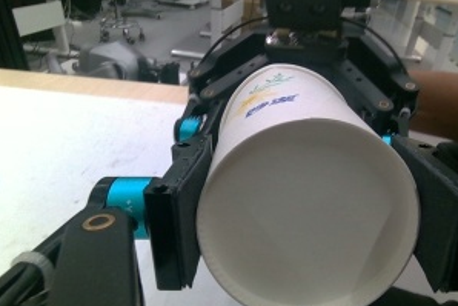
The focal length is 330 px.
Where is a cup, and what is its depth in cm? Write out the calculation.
Position in the image: (306, 226)
Edge pixels: (216, 279), (373, 131)
Span in pixels = √((373 - 216)² + (279 - 131)²) = 216 px
Real span ≈ 5.1 cm
Depth = focal length × real span / span in pixels = 330 × 5.1 / 216 = 7.8 cm
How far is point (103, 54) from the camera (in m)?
1.788
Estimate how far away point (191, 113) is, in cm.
17.6
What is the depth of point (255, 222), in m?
0.079
